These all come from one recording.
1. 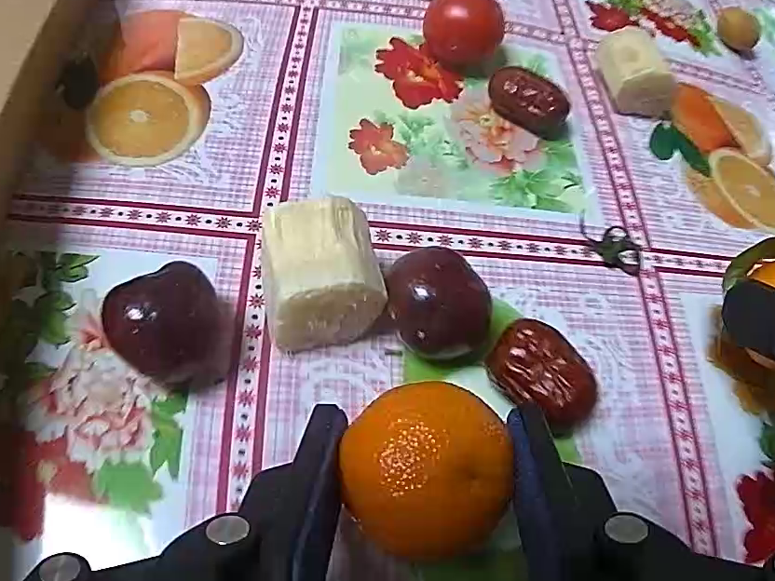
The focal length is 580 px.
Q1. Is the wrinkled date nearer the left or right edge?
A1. Right

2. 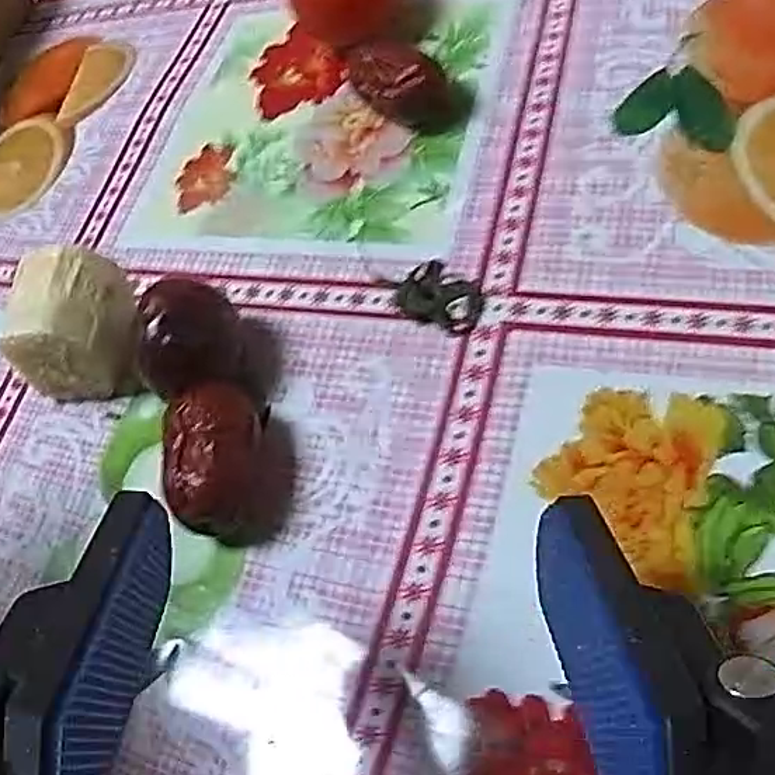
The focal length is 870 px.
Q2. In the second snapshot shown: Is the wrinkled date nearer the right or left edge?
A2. Left

